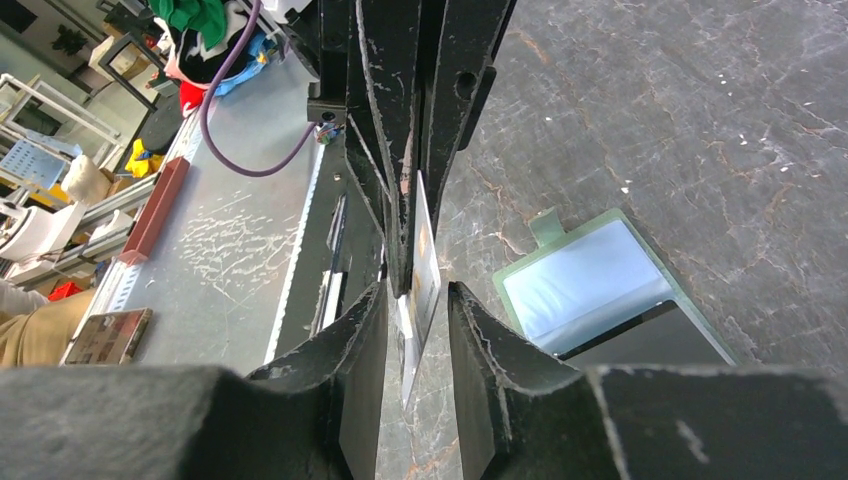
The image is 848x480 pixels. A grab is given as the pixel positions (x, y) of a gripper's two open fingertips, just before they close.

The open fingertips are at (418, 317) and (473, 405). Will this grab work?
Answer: Yes

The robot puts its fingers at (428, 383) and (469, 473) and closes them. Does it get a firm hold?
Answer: No

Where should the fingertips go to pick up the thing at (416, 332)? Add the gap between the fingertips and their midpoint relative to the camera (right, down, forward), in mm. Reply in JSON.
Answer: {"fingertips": [[365, 405], [504, 329]], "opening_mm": 72, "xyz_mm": [4, 56, 188]}

